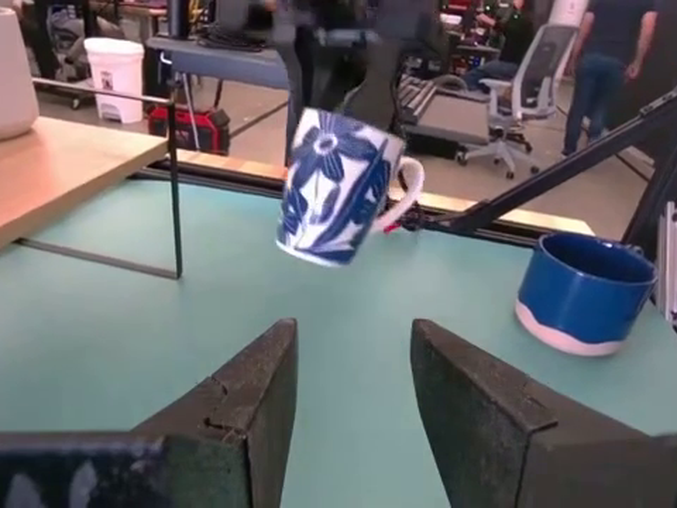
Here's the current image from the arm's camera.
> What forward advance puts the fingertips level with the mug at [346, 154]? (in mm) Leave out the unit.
236
